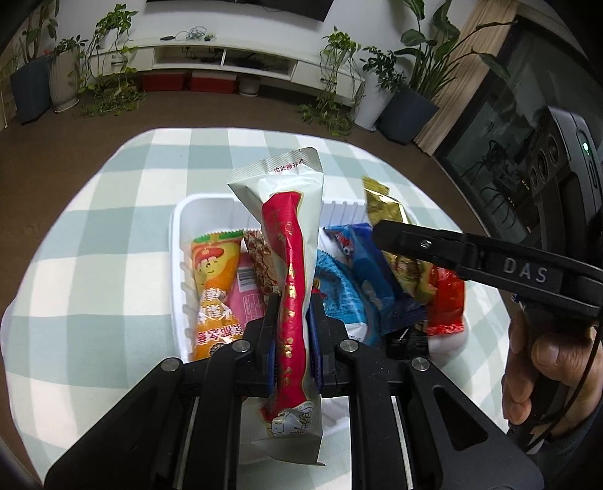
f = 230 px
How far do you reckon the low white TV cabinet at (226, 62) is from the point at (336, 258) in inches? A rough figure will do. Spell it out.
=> Sixty-seven inches
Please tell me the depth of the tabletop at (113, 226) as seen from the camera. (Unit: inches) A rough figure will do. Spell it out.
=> Seven inches
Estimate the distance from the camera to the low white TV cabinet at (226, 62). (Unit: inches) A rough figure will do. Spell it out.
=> Forty-eight inches
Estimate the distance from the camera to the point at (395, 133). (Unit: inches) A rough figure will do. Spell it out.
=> Seventy-one inches
